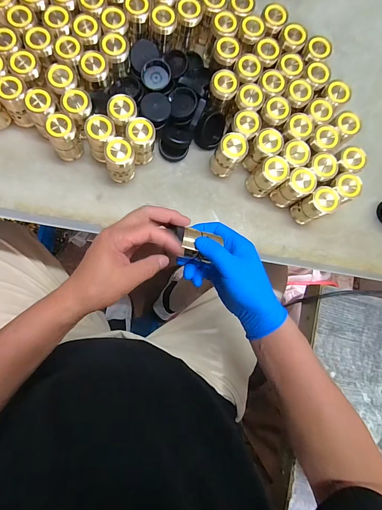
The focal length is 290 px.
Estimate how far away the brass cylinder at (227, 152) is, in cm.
41.6
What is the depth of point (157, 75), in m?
0.423
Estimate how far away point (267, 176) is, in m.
0.396
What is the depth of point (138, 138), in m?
0.392
